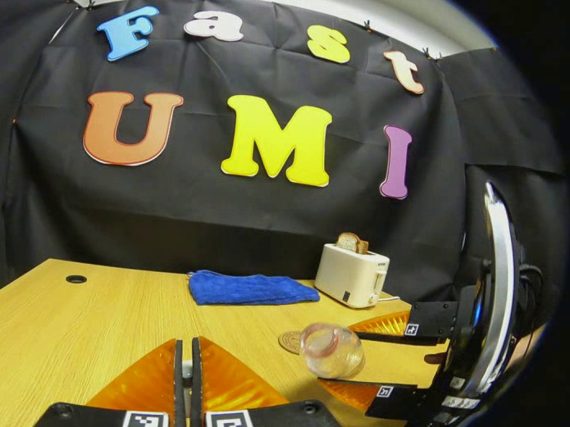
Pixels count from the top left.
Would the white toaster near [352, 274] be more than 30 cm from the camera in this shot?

Yes.

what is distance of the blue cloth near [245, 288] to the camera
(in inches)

24 in.

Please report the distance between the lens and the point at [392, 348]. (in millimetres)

442 mm.

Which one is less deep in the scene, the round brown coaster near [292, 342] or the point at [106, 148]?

The round brown coaster near [292, 342].

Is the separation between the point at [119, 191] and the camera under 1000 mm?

Yes.

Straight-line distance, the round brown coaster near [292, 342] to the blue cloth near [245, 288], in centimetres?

22 cm.

